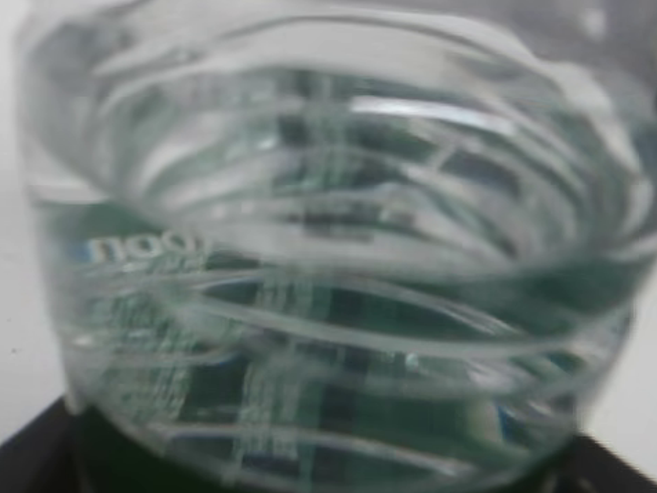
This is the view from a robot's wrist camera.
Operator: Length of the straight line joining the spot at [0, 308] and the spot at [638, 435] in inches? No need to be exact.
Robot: approximately 6 inches
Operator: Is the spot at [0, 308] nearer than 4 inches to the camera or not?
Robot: no
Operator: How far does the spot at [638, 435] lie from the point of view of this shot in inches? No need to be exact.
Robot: approximately 7 inches
